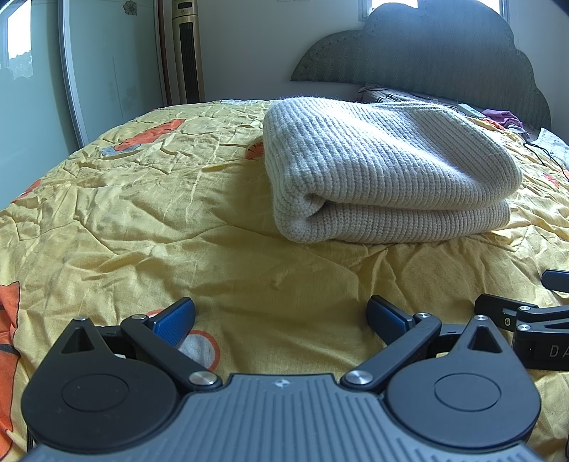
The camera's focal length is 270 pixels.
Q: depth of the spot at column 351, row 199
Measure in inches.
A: 6.0 inches
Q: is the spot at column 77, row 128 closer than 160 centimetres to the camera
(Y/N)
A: Y
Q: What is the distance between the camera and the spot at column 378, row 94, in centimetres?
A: 105.3 centimetres
